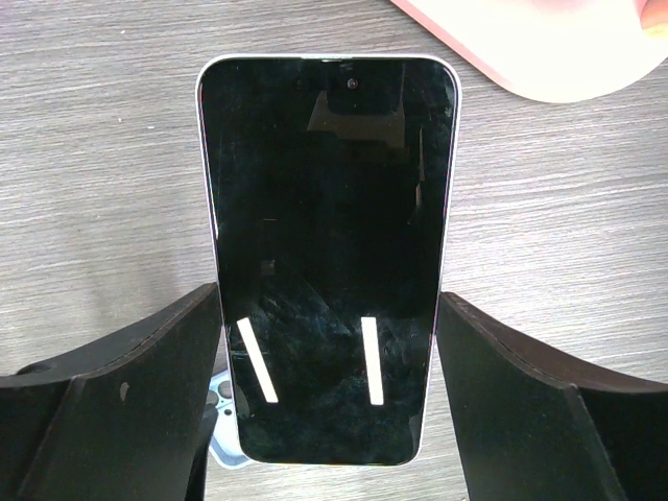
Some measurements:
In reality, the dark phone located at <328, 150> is 7 cm wide.
